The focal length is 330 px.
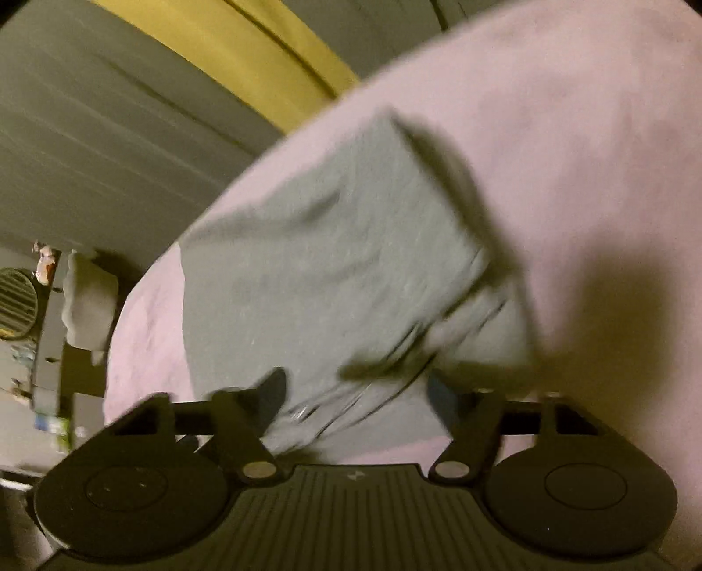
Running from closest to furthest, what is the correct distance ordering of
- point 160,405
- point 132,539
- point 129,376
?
1. point 132,539
2. point 160,405
3. point 129,376

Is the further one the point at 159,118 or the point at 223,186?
the point at 223,186

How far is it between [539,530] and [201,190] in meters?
1.411

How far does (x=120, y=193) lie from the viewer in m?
1.054

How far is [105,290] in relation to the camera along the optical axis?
4.106 ft

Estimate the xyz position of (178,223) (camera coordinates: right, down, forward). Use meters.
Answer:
(-0.801, -0.355, 1.304)

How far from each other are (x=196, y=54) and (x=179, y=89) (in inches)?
5.56

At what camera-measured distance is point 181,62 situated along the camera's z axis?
0.699 m

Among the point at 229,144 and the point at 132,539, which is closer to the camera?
the point at 132,539

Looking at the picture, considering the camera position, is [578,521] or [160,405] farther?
[160,405]

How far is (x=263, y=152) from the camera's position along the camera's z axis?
43.21 inches

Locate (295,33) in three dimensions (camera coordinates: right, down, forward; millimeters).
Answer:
(-175, -788, 712)

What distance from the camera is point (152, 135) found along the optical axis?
2.928 ft

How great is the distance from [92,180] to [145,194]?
259mm

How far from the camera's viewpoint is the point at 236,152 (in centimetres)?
107.0

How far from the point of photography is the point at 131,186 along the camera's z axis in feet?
3.445

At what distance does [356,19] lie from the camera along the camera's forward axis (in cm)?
70.1

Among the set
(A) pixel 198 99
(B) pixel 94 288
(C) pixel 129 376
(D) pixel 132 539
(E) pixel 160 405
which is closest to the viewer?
(D) pixel 132 539

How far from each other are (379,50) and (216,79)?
521 millimetres

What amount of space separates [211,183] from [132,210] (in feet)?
1.328

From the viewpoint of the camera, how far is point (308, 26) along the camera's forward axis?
0.698 meters

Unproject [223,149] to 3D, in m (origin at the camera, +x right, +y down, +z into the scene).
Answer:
(-0.486, -0.559, 1.046)

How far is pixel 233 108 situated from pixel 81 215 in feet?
2.887
